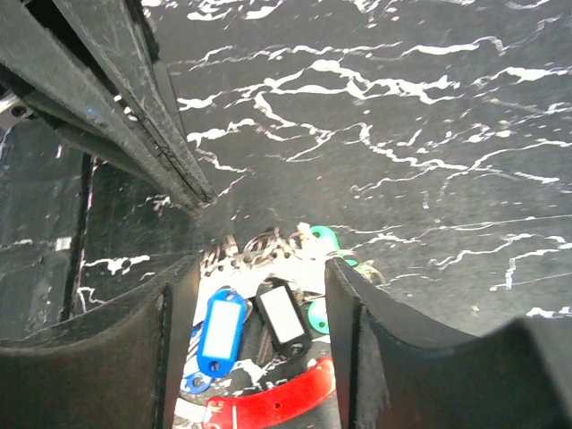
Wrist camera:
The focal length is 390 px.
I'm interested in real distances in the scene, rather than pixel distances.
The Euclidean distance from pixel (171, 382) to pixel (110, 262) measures 16.3 cm.
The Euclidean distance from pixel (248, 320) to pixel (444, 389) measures 18.7 cm.
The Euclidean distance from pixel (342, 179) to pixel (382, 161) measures 3.2 cm.
